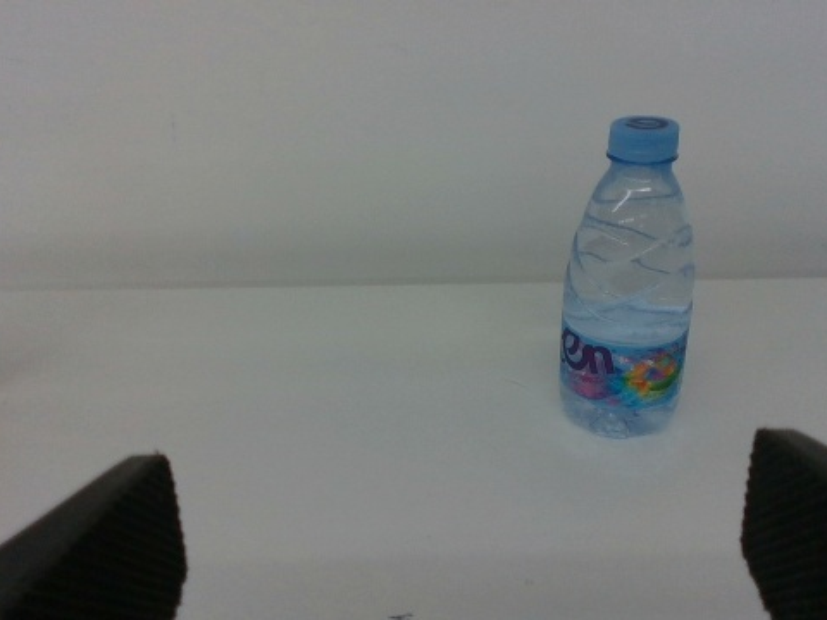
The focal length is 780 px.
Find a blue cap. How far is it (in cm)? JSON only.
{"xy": [645, 135], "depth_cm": 35.6}
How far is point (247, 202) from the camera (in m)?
0.632
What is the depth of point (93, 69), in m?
0.580
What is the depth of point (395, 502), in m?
0.388
